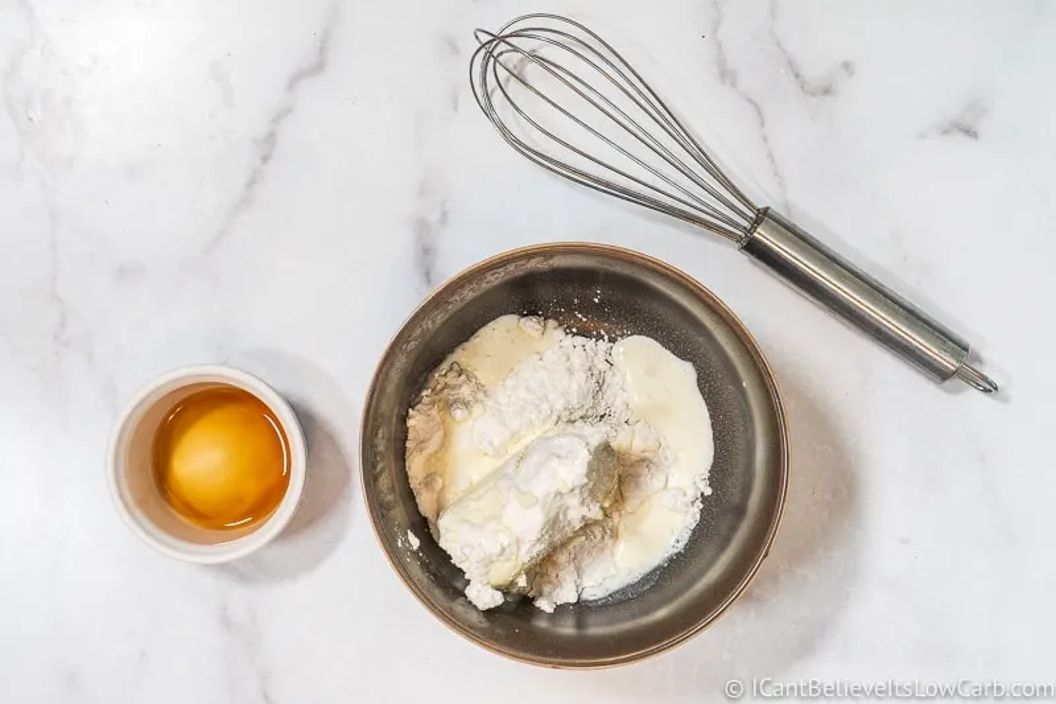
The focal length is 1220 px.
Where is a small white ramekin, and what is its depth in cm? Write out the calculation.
Position in the image: (144, 486)
Edges: (155, 381), (231, 558)
Size in pixels = √((231 - 155)² + (558 - 381)²) = 193 px
Real size ≈ 7.5 cm
Distance from the camera = focal length · real size / size in pixels = 1220 · 7.5 / 193 = 47.4 cm
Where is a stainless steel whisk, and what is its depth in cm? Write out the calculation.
Position in the image: (676, 173)
Edges: (478, 38), (993, 391)
Size in pixels = √((993 - 478)² + (391 - 38)²) = 624 px
Real size ≈ 26.7 cm
Distance from the camera = focal length · real size / size in pixels = 1220 · 26.7 / 624 = 52.2 cm
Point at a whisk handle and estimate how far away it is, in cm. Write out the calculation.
Position in the image: (862, 301)
Edges: (754, 230), (997, 388)
Size in pixels = √((997 - 754)² + (388 - 230)²) = 290 px
Real size ≈ 11.8 cm
Distance from the camera = focal length · real size / size in pixels = 1220 · 11.8 / 290 = 49.6 cm
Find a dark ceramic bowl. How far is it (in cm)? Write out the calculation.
Position in the image: (614, 315)
Edges: (499, 255), (685, 639)
Size in pixels = √((685 - 499)² + (639 - 255)²) = 427 px
Real size ≈ 16.8 cm
Distance from the camera = focal length · real size / size in pixels = 1220 · 16.8 / 427 = 48.0 cm
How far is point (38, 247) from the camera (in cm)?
52.6
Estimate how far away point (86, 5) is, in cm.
52.9
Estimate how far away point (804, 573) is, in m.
0.517
